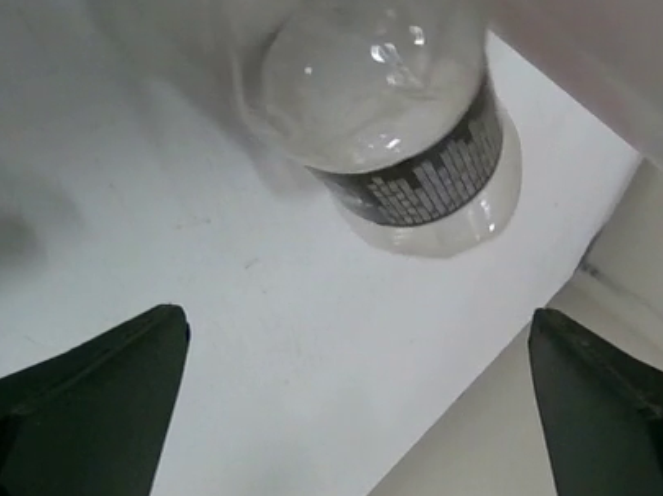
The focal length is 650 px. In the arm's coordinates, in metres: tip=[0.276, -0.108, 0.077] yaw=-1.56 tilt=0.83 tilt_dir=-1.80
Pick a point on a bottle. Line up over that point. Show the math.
Bottle: at (359, 28)
Going straight down, the gripper lands at: (173, 159)
Gap right in the picture ≈ 0.030 m
Gap up in the picture ≈ 0.053 m
Picture right, in the arm's axes = (cos(yaw), sin(yaw)) = (cos(-1.56), sin(-1.56)) = (0.011, -1.000)
Picture up, in the arm's axes = (-sin(yaw), cos(yaw)) = (1.000, 0.011)
Move = gap right × picture right + gap up × picture up = 0.030 × (0.011, -1.000) + 0.053 × (1.000, 0.011) = (0.053, -0.029) m
New position = tip + move = (0.276, -0.108) + (0.053, -0.029) = (0.329, -0.137) m
Length of the move = √(0.053² + (-0.029)²) = 0.060 m
Lined up to begin with (within 0.02 m)? 0.060 ≥ 0.02, so no
